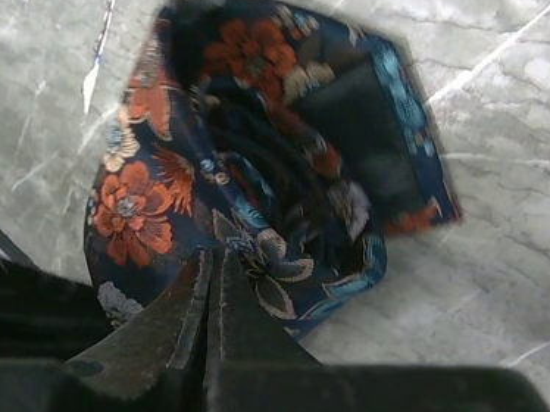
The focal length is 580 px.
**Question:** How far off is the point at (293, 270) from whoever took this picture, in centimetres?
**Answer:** 15 cm.

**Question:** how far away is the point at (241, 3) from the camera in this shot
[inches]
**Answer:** 7 in.

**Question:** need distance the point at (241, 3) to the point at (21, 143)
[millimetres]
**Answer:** 170 mm.

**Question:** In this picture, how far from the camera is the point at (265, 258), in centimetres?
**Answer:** 14 cm.

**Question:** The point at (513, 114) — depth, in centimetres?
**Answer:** 16 cm.

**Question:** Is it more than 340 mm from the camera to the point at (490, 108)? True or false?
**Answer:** False.

